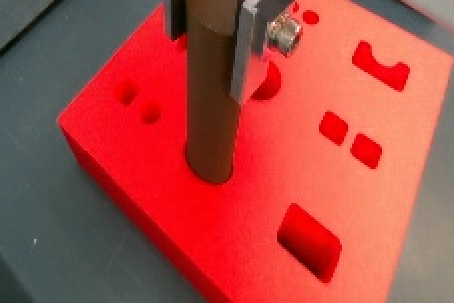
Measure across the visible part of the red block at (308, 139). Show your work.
Physical span ≈ 23.9 cm
Edges: (180, 268), (412, 36)
Span in the image = √((412 - 180)² + (268 - 36)²) = 328 px
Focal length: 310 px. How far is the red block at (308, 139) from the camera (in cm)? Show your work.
Distance = focal length · physical span / span in the image = 310 · 23.9 / 328 = 22.6 cm
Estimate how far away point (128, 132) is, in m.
0.229
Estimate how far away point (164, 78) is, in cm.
25.0
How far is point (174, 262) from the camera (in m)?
0.223
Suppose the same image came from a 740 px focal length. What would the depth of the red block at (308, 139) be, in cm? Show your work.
Distance = focal length · physical span / span in the image = 740 · 23.9 / 328 = 53.9 cm
